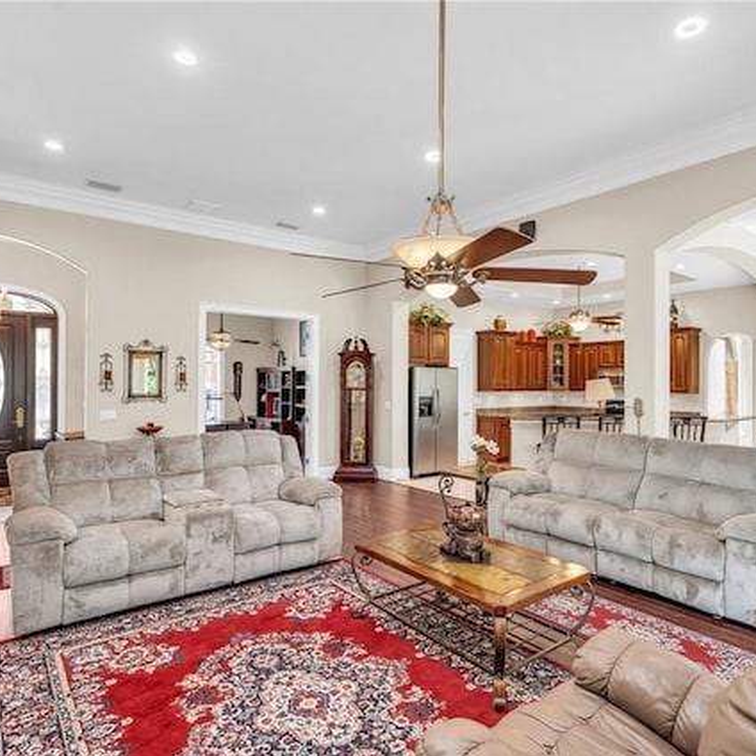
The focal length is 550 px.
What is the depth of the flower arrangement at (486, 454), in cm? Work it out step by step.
Edges: (477, 434), (484, 479)
Real size ≈ 33.2 cm
Size in the image = √((484 − 477)² + (479 − 434)²) = 46 px
Distance from the camera = focal length × real size / size in the image = 550 × 33.2 / 46 = 397.0 cm
